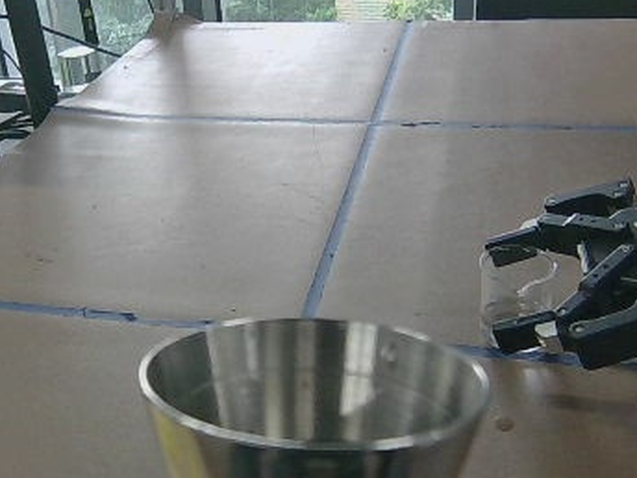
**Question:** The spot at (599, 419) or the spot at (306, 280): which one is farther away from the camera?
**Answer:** spot at (306, 280)

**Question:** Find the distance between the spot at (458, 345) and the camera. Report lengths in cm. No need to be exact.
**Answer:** 61

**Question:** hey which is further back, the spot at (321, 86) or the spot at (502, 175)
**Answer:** spot at (321, 86)

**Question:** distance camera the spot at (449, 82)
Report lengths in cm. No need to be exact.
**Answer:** 107

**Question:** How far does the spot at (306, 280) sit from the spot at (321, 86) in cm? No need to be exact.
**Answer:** 45

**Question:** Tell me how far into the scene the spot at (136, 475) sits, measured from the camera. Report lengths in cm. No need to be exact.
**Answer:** 51

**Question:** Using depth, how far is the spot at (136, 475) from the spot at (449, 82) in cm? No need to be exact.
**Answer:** 70

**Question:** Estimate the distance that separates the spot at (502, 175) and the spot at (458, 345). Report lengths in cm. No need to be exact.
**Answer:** 28

